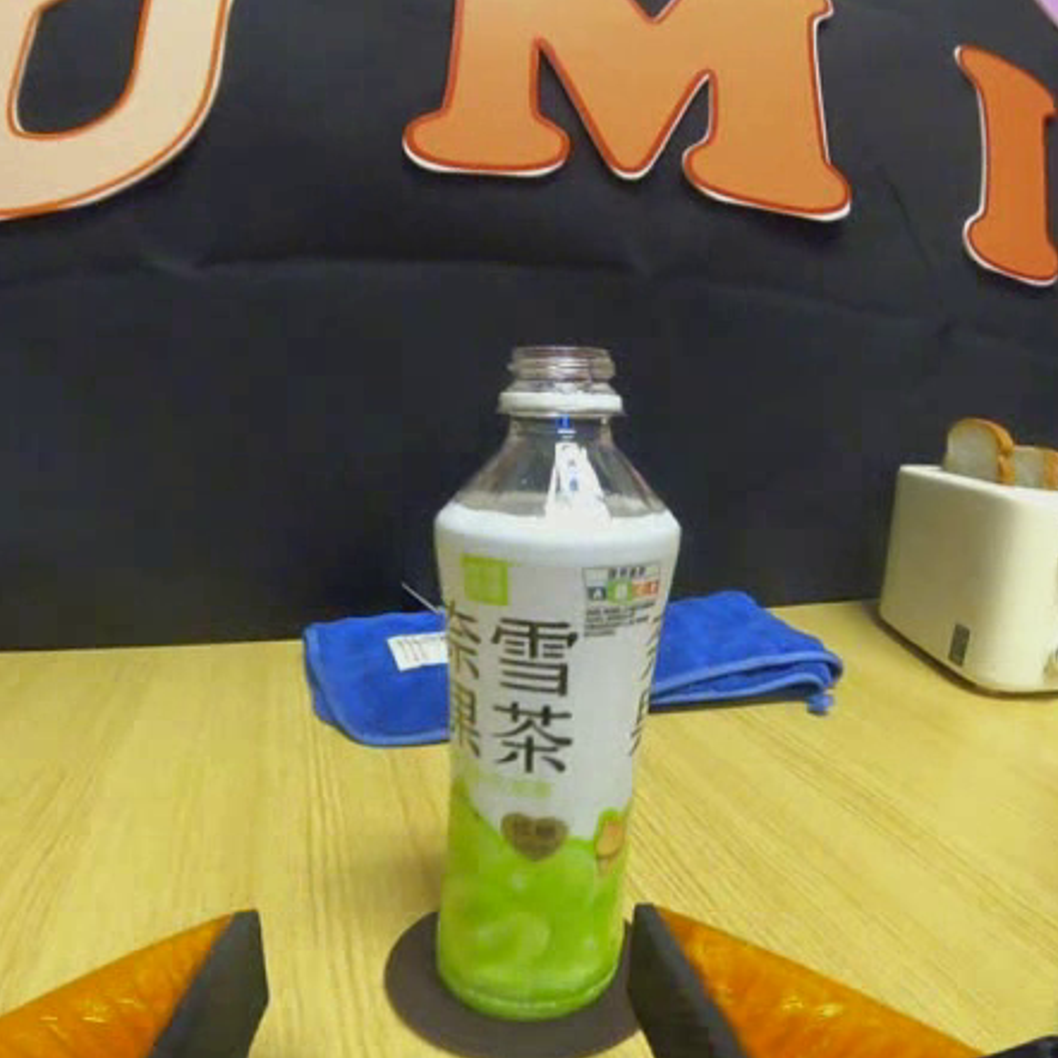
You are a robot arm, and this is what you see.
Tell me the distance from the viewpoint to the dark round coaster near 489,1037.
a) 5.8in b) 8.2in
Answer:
b
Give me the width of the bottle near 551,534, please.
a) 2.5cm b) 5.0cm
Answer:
b
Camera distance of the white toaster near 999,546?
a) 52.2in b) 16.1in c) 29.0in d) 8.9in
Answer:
b
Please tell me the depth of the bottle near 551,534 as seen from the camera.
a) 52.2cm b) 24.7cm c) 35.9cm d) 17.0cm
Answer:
d
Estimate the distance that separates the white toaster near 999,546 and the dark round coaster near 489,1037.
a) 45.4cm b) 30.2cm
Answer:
a
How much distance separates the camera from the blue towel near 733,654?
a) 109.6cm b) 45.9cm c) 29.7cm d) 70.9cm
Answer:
b
